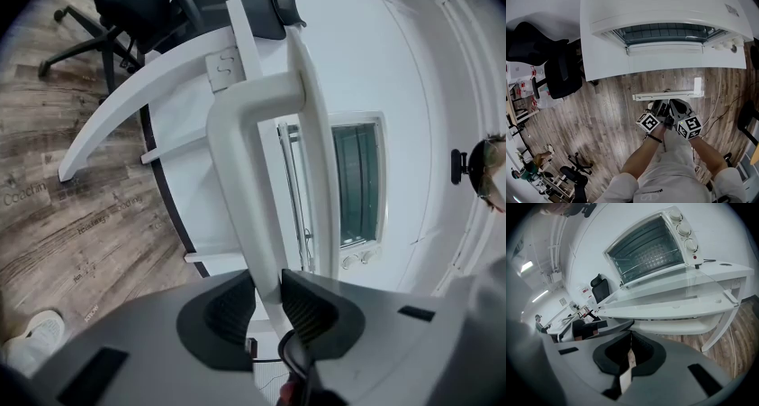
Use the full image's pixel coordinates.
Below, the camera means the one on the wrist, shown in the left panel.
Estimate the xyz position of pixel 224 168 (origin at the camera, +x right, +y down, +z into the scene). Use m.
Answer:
(-0.015, -0.018, 0.071)

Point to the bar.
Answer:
(245, 156)

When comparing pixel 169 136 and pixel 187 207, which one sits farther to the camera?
pixel 187 207

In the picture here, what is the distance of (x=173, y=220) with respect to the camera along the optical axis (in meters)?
0.886

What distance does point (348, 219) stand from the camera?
38.3cm

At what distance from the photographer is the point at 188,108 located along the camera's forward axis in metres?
0.632

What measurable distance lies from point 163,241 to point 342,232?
0.952 meters

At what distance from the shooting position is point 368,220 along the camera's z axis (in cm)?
31.0

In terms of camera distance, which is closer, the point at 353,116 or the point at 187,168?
the point at 353,116

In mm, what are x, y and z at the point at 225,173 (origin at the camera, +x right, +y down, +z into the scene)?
(-15, -16, 71)

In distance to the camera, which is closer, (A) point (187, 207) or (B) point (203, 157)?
(B) point (203, 157)

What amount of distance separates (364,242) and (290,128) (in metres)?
0.362

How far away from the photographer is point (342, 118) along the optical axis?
0.220 meters

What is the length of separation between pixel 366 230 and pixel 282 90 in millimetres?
439

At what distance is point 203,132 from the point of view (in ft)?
2.069

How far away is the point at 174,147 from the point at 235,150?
76.9 centimetres

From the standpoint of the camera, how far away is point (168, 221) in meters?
0.856

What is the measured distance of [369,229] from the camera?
311 mm
